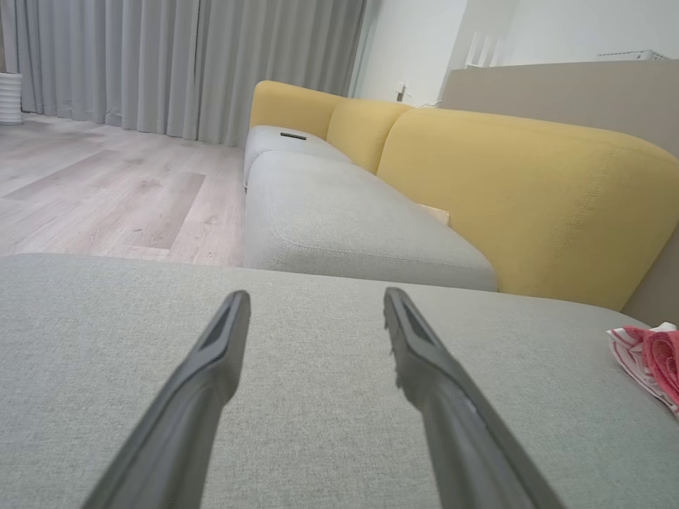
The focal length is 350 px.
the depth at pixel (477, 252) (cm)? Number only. 88.4
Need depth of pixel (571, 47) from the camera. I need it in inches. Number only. 57.7
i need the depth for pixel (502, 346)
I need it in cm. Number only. 40.0
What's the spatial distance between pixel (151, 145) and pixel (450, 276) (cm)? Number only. 285.1
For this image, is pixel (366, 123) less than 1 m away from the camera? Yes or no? no
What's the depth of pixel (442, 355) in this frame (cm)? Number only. 7.9
